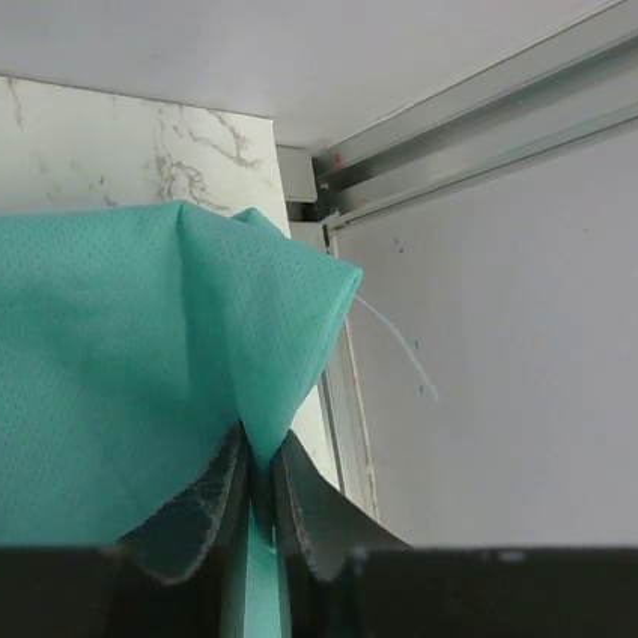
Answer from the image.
Find: distance between gripper tips and the teal cloth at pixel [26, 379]. [cm] 5.7
